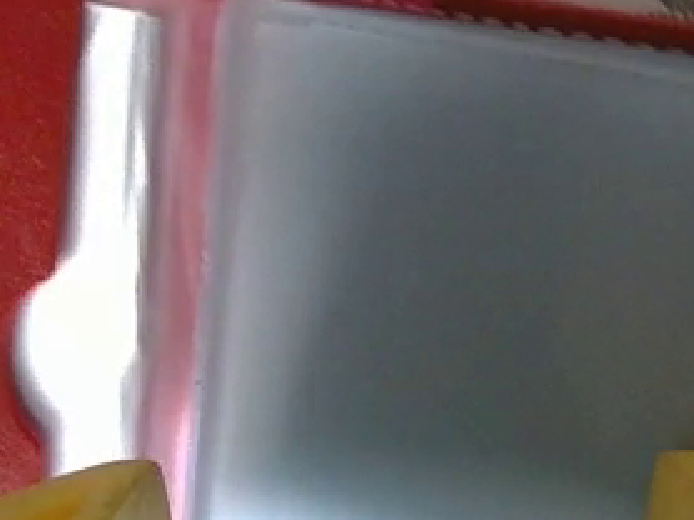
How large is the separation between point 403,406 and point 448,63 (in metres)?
0.04

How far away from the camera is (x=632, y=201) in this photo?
89 millimetres

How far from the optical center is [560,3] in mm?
91

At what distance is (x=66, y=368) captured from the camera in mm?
125

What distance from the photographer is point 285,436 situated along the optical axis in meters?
0.11

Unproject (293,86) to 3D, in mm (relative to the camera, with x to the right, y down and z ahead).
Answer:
(-6, -18, 101)

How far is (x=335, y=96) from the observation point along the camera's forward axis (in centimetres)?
9.9

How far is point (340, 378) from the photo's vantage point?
10.6 cm

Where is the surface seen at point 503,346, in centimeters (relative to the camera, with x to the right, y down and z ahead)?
(1.6, 0.8, 9.8)

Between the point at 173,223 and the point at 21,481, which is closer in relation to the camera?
the point at 173,223

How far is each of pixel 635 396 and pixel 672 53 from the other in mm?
33

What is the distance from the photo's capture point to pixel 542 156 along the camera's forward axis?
91mm

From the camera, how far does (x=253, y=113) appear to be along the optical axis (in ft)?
0.34

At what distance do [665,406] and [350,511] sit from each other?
0.120 ft

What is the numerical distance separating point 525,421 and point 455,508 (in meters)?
0.01

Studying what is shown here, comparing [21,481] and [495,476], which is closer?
[495,476]

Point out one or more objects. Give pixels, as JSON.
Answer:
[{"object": "clear pocket", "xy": [547, 256]}]
